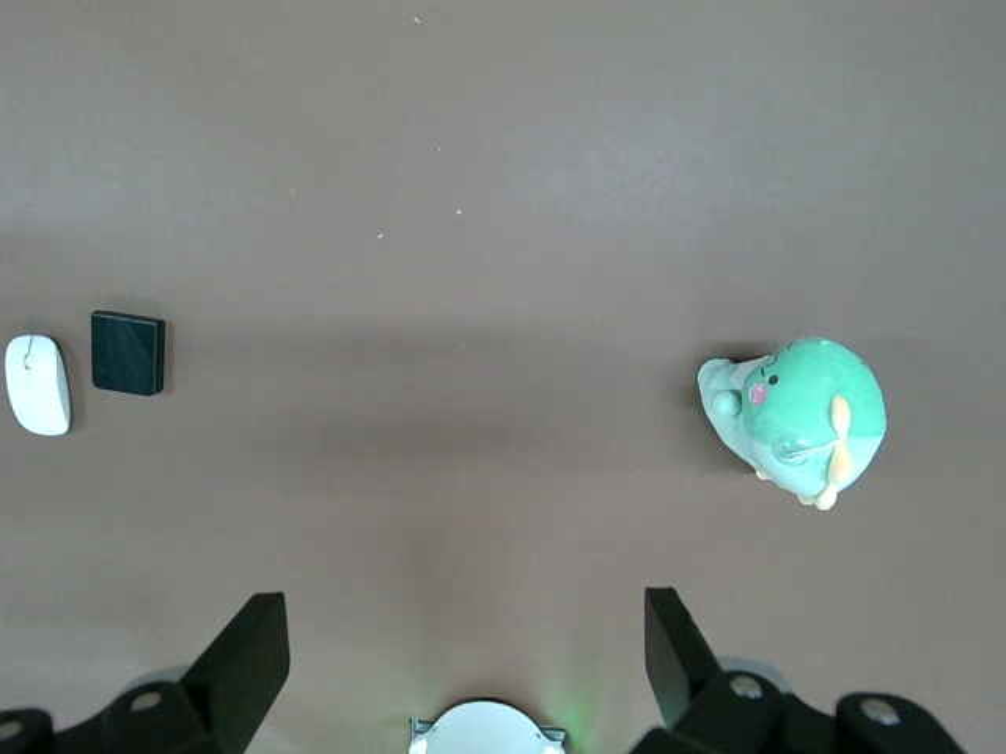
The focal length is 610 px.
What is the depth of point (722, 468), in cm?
64.1
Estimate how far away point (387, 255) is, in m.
0.614
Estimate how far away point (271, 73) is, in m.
0.582
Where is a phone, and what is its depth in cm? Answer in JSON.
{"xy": [129, 354], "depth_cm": 63.8}
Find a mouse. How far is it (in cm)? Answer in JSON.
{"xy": [38, 384], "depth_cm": 65.1}
